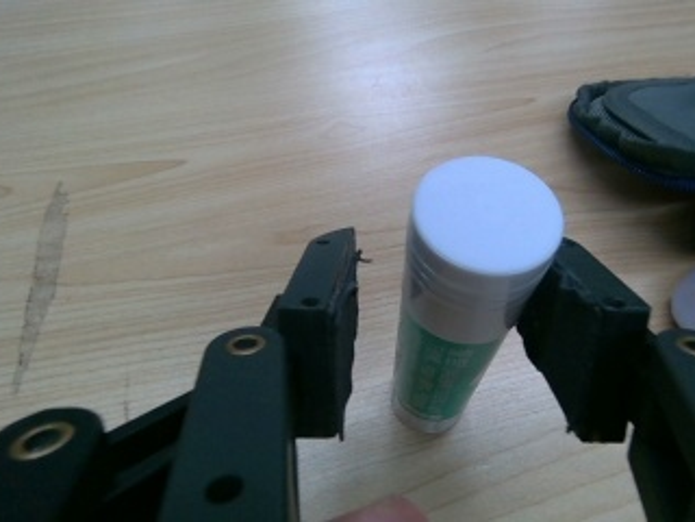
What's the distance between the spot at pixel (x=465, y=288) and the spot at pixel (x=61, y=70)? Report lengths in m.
0.279
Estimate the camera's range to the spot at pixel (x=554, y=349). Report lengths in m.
0.083
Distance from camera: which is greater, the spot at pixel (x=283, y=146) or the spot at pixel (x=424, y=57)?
spot at pixel (x=424, y=57)
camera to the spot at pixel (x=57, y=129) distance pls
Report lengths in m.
0.238
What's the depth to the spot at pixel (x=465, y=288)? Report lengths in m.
0.067
